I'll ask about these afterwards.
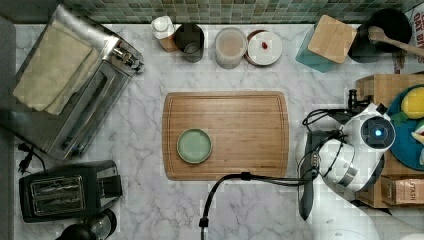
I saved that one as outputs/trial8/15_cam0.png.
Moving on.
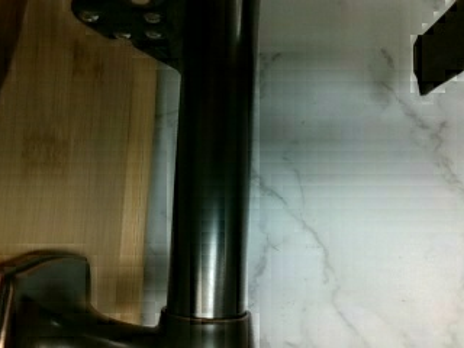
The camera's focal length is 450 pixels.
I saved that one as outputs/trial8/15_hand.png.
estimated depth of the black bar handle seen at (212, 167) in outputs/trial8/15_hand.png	12.0 cm
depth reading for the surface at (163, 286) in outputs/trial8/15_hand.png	20.9 cm
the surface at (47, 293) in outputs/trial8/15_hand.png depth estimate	12.3 cm
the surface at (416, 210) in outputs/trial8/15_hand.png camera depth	19.9 cm
